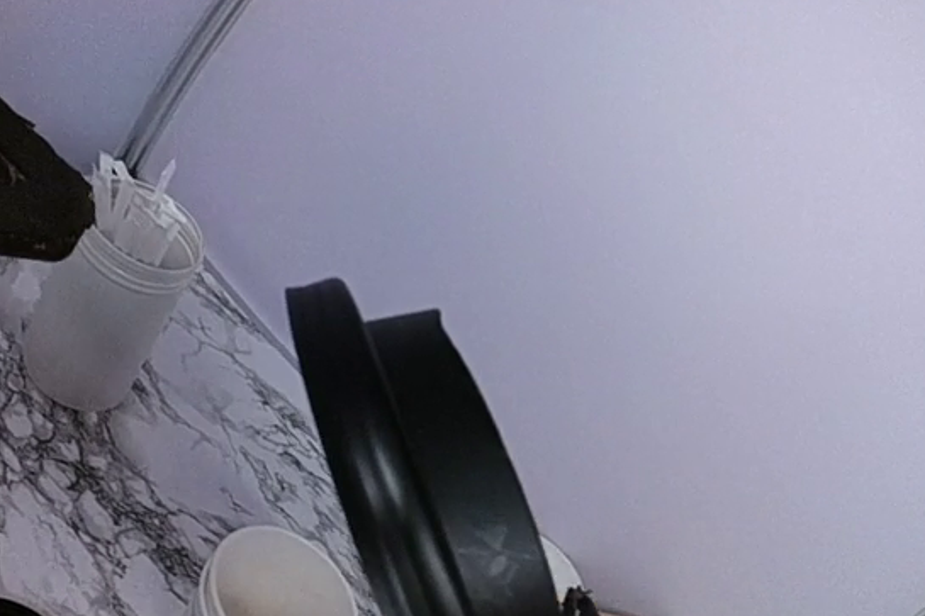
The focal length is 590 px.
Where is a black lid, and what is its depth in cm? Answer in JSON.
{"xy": [442, 525], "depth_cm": 6.0}
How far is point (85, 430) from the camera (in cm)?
36.9
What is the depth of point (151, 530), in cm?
35.8
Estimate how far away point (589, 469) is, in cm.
63.5
